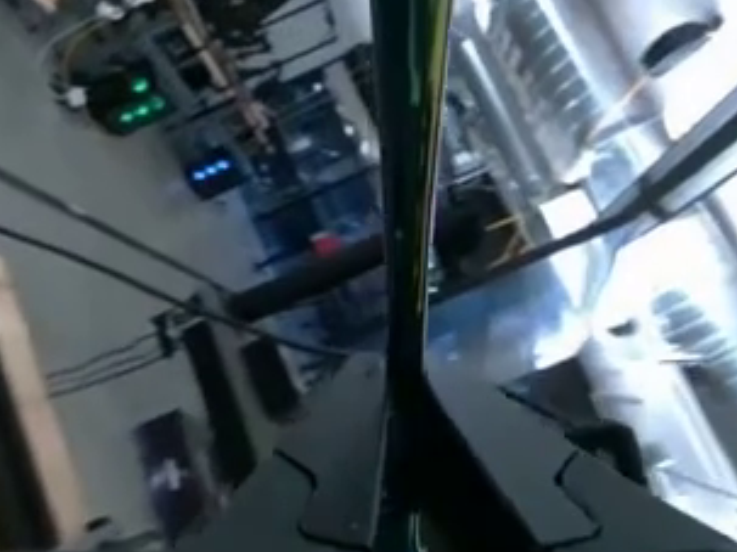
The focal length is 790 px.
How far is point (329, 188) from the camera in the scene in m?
5.23

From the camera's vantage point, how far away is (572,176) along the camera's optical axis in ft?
15.69

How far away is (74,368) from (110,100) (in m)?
2.10

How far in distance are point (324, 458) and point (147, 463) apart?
3427mm

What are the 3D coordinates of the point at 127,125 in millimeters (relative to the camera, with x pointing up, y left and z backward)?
(913, 1463, -4653)

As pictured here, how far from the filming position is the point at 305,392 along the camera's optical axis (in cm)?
112.3

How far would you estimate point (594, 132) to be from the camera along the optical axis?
4454 mm

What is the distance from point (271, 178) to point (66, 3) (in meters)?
1.68

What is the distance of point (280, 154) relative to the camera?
17.118 ft

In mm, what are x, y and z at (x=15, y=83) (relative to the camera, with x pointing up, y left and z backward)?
(903, 1661, -3560)

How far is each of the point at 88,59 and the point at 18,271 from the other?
6.620 feet

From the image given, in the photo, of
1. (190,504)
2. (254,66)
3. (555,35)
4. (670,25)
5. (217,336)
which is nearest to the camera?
(217,336)

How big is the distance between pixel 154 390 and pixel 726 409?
2.96 m

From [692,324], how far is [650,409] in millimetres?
697

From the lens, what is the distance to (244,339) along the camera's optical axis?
1118 mm

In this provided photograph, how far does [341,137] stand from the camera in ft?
17.06

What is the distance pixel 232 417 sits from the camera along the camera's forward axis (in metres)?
1.03

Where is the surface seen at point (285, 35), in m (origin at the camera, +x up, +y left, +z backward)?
(1.534, 0.533, -4.933)

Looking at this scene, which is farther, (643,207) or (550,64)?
(550,64)

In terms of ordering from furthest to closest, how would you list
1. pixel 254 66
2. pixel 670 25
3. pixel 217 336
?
pixel 254 66 → pixel 670 25 → pixel 217 336

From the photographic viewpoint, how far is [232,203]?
5.33 metres

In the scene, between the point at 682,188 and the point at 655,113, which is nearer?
the point at 682,188

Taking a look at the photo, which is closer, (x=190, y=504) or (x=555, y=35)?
(x=190, y=504)
